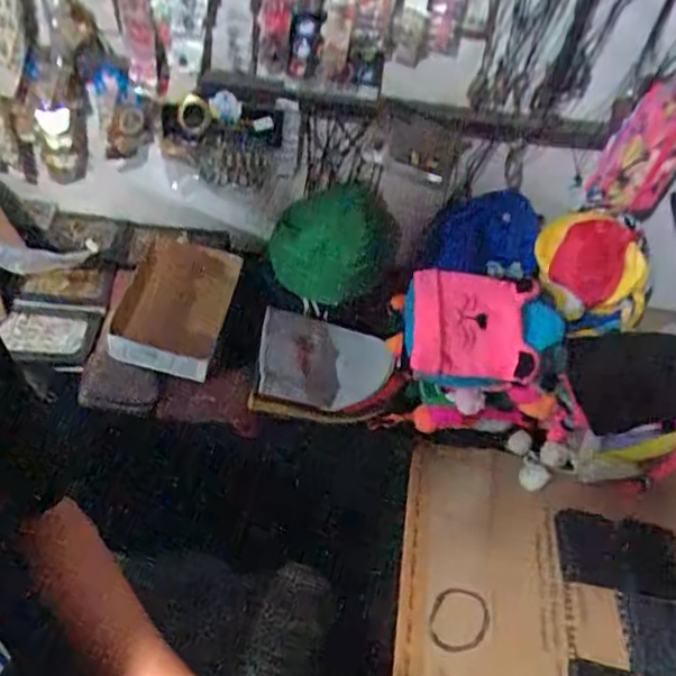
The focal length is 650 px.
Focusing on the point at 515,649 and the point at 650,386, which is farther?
the point at 650,386

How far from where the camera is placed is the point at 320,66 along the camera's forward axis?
101.8 centimetres

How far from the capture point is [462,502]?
3.334 ft

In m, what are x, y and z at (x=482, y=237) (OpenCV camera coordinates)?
(0.261, -0.182, 1.168)

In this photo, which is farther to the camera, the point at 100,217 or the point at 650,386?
the point at 100,217

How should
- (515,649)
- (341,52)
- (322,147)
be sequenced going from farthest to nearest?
(322,147) → (341,52) → (515,649)

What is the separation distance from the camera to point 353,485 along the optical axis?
39.86 inches

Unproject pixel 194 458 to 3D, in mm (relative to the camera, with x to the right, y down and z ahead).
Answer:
(-226, 191, 1021)

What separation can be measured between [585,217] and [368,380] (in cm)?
47.2

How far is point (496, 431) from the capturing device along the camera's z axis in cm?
104.6

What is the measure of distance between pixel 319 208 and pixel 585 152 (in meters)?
0.482

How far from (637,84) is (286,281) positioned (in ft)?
2.234

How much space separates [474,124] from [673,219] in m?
0.422

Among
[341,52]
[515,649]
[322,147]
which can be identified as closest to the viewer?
[515,649]

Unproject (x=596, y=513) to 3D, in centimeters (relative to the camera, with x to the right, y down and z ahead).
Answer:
(40.2, 27.3, 100.4)

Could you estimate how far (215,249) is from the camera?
1.209m

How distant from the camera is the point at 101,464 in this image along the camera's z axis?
1013mm

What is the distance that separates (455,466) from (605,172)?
531 millimetres

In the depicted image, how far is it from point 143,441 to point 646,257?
89.7 centimetres

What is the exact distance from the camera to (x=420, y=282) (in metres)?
1.058

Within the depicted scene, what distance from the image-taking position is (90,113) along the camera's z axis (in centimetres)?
109.7

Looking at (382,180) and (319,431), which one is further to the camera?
(382,180)

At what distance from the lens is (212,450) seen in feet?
3.350
